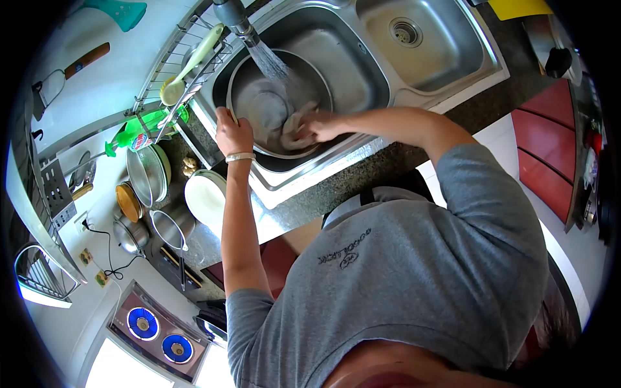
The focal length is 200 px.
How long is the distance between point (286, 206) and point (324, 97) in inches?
13.49

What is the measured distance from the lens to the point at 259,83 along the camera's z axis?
48.9 centimetres

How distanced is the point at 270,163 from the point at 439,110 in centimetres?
45.1

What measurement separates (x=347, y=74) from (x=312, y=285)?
21.38 inches

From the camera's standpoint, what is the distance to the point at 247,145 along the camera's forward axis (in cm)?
35.3

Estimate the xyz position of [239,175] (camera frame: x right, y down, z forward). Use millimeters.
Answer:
(-129, -36, 342)

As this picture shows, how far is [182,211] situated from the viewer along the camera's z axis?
24.70 inches

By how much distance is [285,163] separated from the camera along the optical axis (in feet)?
1.662

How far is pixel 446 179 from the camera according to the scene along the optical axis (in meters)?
0.207

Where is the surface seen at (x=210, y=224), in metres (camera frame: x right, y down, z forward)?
(-0.317, 0.091, 0.563)

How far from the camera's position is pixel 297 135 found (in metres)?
0.527

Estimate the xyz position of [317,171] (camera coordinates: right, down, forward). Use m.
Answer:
(0.017, -0.059, 0.495)

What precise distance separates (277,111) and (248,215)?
34.2 centimetres

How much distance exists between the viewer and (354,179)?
490 mm

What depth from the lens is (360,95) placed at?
52.7 centimetres

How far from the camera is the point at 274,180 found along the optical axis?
530 millimetres

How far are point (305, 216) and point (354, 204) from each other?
0.561 feet
